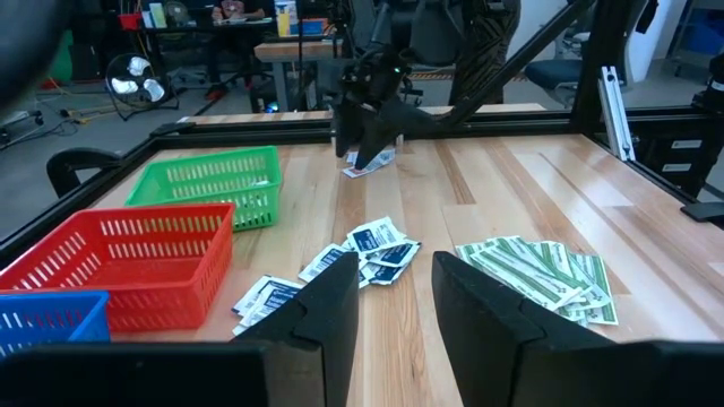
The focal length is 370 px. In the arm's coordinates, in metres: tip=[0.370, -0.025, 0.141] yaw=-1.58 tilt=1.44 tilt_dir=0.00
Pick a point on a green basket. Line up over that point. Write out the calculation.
Green basket: at (234, 176)
Going straight down, the gripper lands: below the picture
Error right in the picture ≈ -0.187 m
Error up in the picture ≈ 0.347 m
Picture right, in the arm's axes = (cos(yaw), sin(yaw)) = (cos(-1.58), sin(-1.58)) = (-0.009, -1.000)
Picture up, in the arm's axes = (-sin(yaw), cos(yaw)) = (1.000, -0.009)
Move = error right × picture right + error up × picture up = -0.187 × (-0.009, -1.000) + 0.347 × (1.000, -0.009) = (0.349, 0.184) m
New position = tip + move = (0.370, -0.025) + (0.349, 0.184) = (0.719, 0.159) m
Distance to move = √(0.349² + 0.184²) = 0.395 m
Lined up to begin with (within 0.02 m)? 0.395 ≥ 0.02, so no
